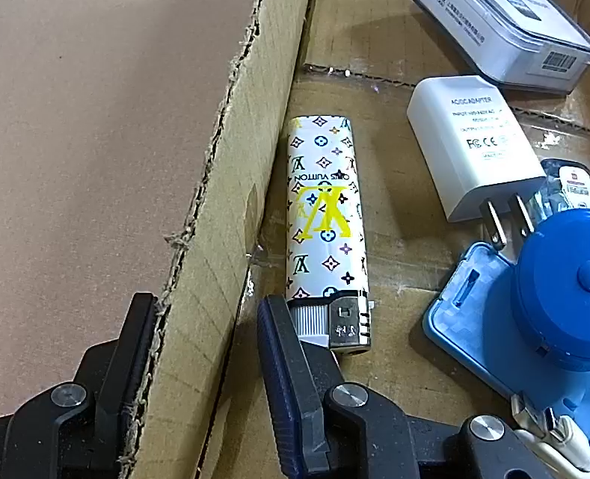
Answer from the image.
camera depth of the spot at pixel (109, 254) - 14 centimeters
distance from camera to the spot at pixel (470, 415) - 12 centimeters
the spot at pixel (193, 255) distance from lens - 8 centimeters
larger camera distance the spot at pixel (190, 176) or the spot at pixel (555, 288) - the spot at pixel (190, 176)
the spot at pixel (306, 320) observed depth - 12 centimeters
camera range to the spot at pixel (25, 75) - 18 centimeters
